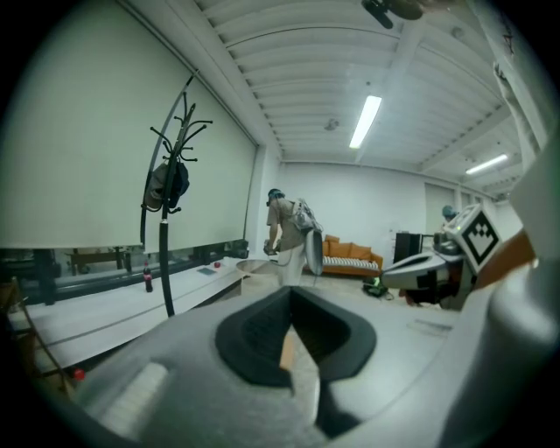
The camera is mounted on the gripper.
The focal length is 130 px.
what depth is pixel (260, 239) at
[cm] approx. 253.0 cm
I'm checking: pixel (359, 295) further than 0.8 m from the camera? yes
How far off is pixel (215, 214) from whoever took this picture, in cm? approx. 160.1 cm
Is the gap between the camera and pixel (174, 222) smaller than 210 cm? yes
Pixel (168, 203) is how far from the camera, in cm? approx. 56.6 cm
